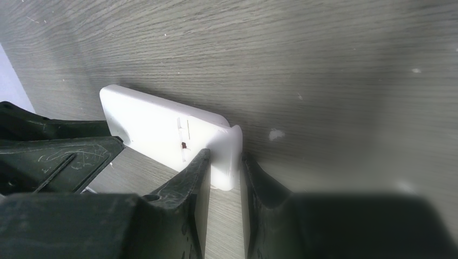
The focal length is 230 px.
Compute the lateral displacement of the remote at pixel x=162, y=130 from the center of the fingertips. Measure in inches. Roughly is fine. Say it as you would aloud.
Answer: Left by two inches.
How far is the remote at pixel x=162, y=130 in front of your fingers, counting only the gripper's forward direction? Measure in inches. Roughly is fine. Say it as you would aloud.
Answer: One inch.
